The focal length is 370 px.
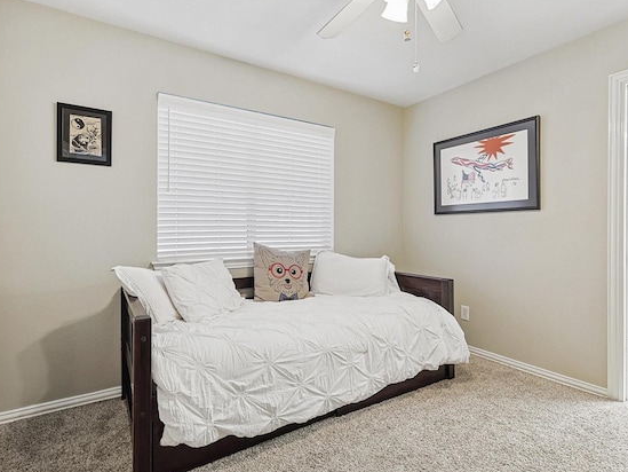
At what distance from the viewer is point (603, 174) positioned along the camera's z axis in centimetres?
230

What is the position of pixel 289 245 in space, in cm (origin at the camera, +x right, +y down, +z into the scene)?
(-20, 8, 321)

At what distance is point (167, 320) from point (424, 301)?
1.65m

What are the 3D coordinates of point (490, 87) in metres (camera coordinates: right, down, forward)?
(1.45, -1.21, 2.99)

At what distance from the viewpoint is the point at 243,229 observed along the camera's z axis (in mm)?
2973

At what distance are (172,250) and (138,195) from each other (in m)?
0.43

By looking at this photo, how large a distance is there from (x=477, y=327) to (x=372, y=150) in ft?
6.23

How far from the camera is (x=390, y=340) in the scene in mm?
2187

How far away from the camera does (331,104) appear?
3387 millimetres

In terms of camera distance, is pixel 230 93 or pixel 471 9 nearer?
pixel 471 9

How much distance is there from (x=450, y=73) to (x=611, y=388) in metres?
2.53

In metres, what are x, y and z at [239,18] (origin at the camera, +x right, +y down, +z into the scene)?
(-0.45, -1.33, 2.32)

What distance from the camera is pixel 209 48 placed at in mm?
2715

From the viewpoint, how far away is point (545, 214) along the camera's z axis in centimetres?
263

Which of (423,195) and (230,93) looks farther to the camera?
(423,195)

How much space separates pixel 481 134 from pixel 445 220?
0.81 meters

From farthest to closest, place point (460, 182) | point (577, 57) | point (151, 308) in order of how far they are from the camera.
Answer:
point (460, 182)
point (577, 57)
point (151, 308)

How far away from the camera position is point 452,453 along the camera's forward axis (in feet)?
5.68

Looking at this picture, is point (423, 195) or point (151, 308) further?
point (423, 195)

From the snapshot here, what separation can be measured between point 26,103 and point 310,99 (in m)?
1.97

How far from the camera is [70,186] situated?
2.33 m

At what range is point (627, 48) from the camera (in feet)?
7.19

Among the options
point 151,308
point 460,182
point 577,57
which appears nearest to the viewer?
point 151,308
